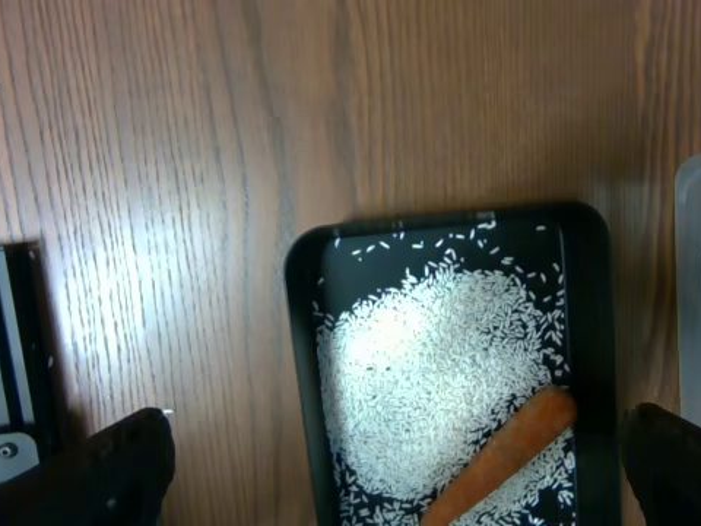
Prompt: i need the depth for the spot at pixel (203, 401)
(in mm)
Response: About 311 mm

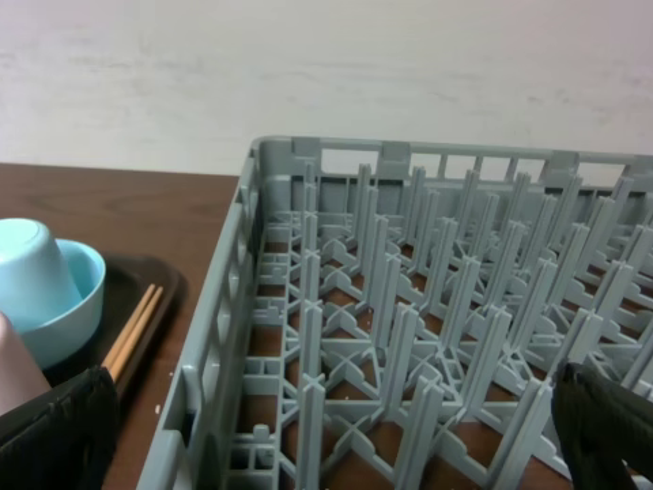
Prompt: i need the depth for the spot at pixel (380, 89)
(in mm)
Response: About 547 mm

